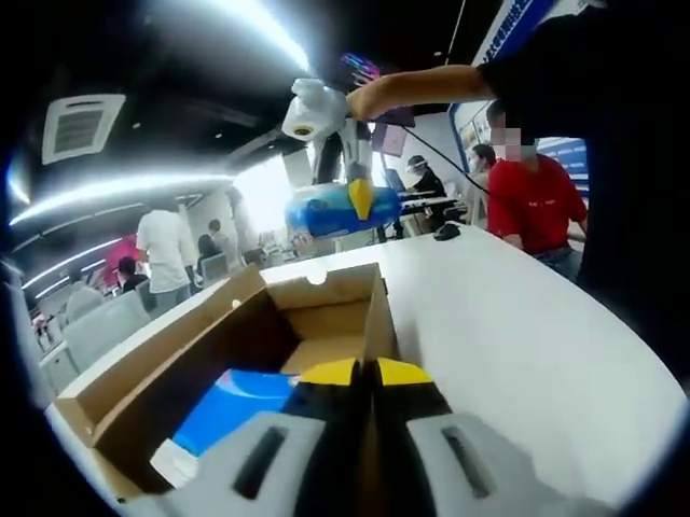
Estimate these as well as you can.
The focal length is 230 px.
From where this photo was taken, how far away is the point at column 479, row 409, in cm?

13.6 cm.

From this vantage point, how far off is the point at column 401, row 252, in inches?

That's 26.0 in.

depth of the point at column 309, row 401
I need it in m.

Roughly 0.072 m from the viewpoint.

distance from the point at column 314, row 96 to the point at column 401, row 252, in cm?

I get 50.5 cm.

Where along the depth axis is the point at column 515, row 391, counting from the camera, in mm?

Close to 135 mm.

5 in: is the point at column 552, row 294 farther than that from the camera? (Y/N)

Y

